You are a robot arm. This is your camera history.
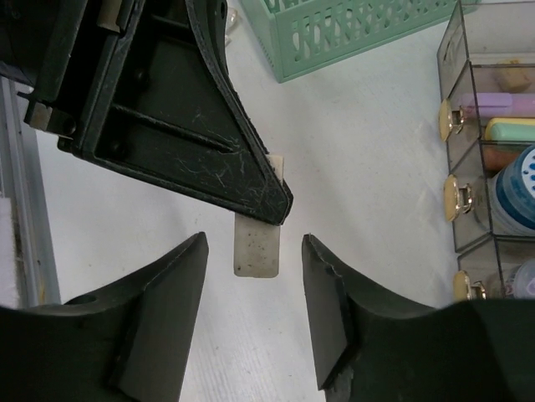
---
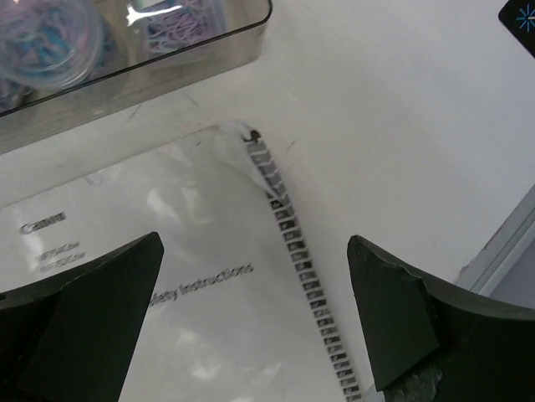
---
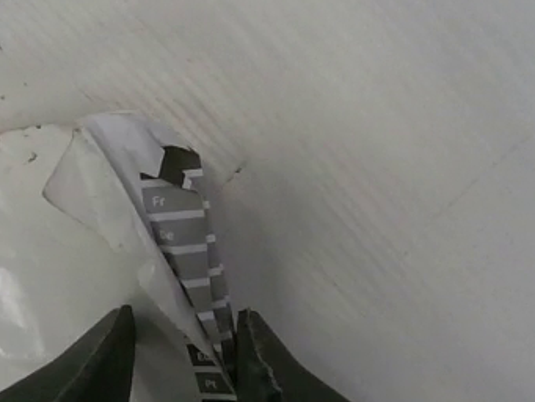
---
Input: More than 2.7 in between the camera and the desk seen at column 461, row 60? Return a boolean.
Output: true
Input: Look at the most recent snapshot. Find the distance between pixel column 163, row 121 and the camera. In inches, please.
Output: about 6.4 in
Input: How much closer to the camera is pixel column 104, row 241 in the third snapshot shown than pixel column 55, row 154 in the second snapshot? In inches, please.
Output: 2.2 in
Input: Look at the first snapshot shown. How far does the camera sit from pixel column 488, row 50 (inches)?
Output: about 14.4 in
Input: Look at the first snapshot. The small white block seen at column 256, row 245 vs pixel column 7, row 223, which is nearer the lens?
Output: the small white block seen at column 256, row 245
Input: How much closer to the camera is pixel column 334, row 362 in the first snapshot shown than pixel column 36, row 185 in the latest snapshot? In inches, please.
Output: 3.2 in
